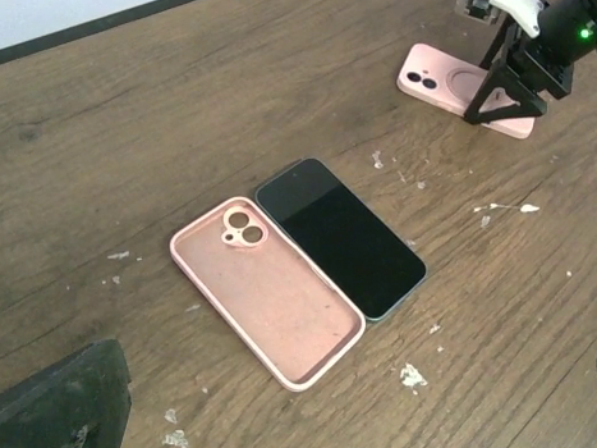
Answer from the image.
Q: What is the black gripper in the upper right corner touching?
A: A pink phone case
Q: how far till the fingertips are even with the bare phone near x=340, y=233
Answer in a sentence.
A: Only counting the approach direction, the bare phone near x=340, y=233 is forward of the fingertip plane by 11.4 in.
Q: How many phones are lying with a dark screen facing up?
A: Just one
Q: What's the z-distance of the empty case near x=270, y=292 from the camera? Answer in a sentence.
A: The depth of the empty case near x=270, y=292 is 14.9 in.
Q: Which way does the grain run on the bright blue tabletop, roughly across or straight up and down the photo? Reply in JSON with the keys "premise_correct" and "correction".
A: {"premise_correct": false, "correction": "The tabletop is not bright blue; it is brown with a wood grain."}
